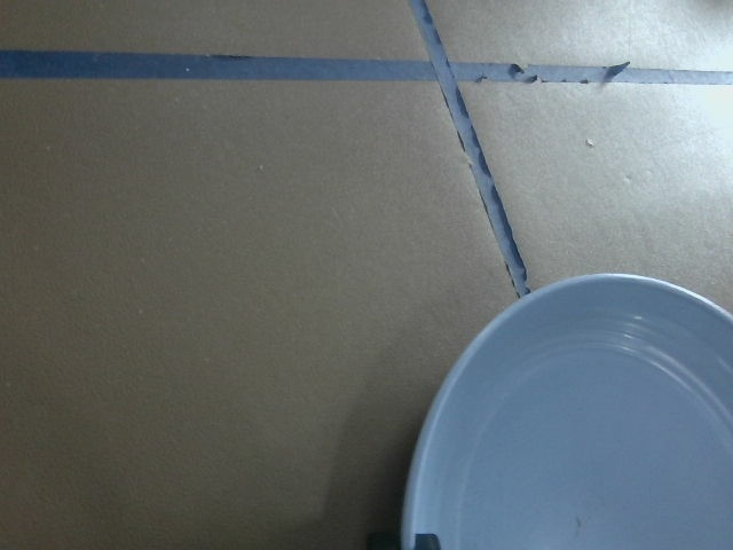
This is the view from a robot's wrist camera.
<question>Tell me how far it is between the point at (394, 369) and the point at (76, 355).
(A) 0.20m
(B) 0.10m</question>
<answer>B</answer>
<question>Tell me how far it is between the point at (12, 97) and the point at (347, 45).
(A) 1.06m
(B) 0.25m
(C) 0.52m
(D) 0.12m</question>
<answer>D</answer>
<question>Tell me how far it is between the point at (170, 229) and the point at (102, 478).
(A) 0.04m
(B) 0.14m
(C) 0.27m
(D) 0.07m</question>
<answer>D</answer>
